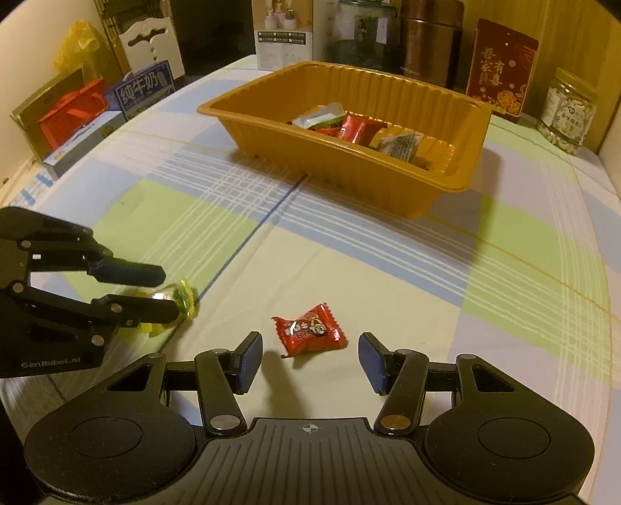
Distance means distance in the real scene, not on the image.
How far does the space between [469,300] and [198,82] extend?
2.025 ft

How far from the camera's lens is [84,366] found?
105mm

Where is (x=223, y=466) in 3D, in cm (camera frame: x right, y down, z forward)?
(-1.6, 3.6, 4.2)

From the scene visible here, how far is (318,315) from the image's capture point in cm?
18.2

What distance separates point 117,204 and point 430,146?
14.68 inches

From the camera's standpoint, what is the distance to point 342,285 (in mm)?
204

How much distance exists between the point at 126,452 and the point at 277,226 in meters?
0.213

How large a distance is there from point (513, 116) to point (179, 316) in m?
0.563

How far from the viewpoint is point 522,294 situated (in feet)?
0.624

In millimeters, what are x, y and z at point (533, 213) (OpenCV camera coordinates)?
(241, -60, 243)

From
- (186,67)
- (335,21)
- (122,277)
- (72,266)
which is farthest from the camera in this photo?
(186,67)

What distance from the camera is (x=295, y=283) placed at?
8.14 inches

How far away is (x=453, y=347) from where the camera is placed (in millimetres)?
172

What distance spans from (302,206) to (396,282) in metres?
0.107

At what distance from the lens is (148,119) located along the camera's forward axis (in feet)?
1.300

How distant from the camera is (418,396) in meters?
0.066

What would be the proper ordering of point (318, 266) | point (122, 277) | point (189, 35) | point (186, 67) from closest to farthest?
1. point (122, 277)
2. point (318, 266)
3. point (189, 35)
4. point (186, 67)

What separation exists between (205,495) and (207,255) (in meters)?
0.210

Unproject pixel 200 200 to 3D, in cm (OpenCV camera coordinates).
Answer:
(-11.0, -6.8, 26.5)

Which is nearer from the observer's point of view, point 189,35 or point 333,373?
point 333,373

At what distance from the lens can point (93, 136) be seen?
0.595 meters

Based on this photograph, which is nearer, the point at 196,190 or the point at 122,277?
the point at 122,277

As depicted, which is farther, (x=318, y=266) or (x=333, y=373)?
(x=318, y=266)
